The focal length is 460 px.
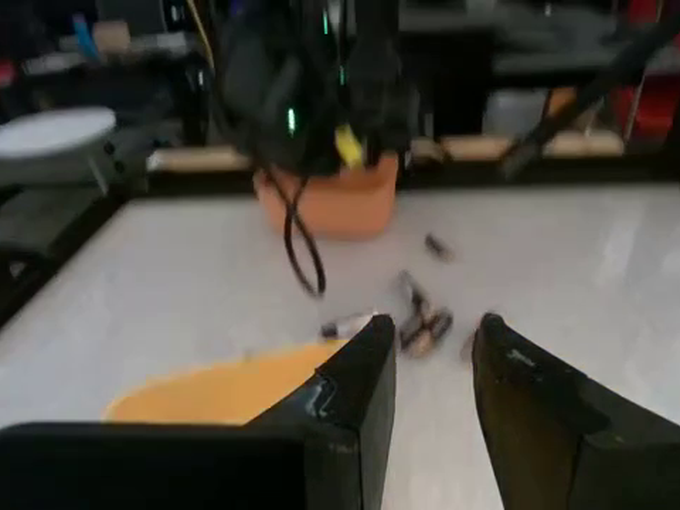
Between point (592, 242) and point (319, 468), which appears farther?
point (592, 242)

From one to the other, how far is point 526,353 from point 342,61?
338mm

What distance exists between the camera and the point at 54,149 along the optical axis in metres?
1.531

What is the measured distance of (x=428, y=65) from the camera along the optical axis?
33.73 inches

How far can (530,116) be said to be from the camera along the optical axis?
88.0cm

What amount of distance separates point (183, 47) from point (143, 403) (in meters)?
2.171

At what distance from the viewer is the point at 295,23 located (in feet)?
0.977

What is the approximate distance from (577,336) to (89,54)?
7.346 ft

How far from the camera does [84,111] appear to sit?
1.980 metres

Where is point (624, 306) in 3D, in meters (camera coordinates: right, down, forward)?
(0.248, 0.045, 0.379)

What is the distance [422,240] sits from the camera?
496mm

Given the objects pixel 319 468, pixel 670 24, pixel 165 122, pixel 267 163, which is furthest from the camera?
pixel 165 122

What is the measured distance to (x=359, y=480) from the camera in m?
0.060

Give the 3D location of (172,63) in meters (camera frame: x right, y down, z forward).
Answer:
(-0.727, -0.837, 2.060)

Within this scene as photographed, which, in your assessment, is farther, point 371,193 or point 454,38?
point 454,38

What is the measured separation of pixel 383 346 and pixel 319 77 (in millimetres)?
299

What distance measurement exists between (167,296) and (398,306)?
227mm

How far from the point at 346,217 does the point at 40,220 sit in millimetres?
2528

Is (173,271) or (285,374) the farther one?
(173,271)

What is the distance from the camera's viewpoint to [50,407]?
1.197 ft

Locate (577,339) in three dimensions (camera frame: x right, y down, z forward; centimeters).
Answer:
(19.2, 6.8, 35.5)

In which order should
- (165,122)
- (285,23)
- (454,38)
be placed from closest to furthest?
(285,23)
(454,38)
(165,122)

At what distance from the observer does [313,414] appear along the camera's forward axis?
2.44 inches
